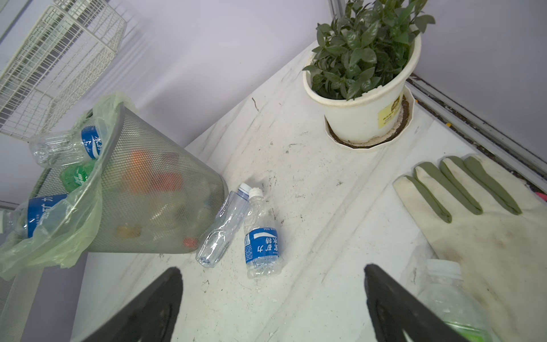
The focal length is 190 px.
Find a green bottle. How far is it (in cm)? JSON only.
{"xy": [75, 175], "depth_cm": 37.1}
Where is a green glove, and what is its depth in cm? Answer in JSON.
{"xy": [479, 216], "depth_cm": 25.9}
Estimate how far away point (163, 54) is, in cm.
49.8
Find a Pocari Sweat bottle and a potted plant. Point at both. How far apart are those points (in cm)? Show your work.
Pocari Sweat bottle: pixel (263, 260), depth ≈ 33.1 cm
Potted plant: pixel (363, 61), depth ≈ 25.0 cm
Offset in the image plane ≈ 31.0 cm
Depth offset = 33.1 - 25.0 = 8.1 cm
Total distance = √(offset in the image plane² + depth offset²) = √(31.0² + 8.1²) = 32.0 cm
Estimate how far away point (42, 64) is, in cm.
41.9
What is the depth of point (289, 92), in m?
0.55
